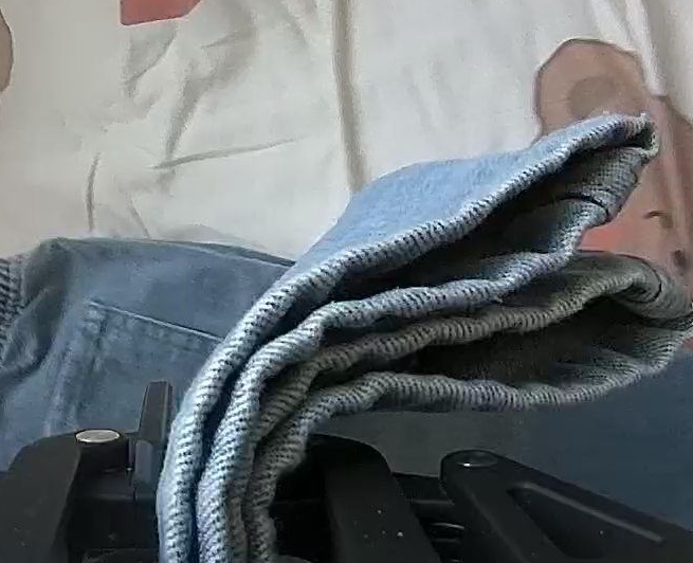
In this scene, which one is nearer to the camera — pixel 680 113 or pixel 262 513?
pixel 262 513

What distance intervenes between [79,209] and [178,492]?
1.625ft

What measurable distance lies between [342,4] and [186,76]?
0.120m

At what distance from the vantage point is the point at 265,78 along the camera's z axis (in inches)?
20.44

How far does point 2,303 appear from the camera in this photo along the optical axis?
486 millimetres

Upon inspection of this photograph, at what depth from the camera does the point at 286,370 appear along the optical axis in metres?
0.087

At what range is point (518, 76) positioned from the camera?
0.480m

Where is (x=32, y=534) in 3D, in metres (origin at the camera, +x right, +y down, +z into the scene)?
(-0.029, 0.025, 0.069)

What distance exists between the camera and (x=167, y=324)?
485mm

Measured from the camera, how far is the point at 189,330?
483 mm

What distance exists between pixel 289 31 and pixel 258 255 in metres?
0.158

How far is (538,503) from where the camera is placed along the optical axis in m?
0.085

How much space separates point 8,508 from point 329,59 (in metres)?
0.468

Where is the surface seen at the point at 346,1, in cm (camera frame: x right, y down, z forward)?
(0.4, -19.0, 51.5)

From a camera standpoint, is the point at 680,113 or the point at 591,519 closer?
the point at 591,519

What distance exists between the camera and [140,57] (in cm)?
52.6

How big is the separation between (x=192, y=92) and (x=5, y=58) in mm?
161

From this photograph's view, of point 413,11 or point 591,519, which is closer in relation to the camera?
point 591,519

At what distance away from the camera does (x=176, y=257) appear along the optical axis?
0.488 metres

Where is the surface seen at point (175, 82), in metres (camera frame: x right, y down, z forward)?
(-0.118, -0.139, 0.526)

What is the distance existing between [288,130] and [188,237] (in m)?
0.098
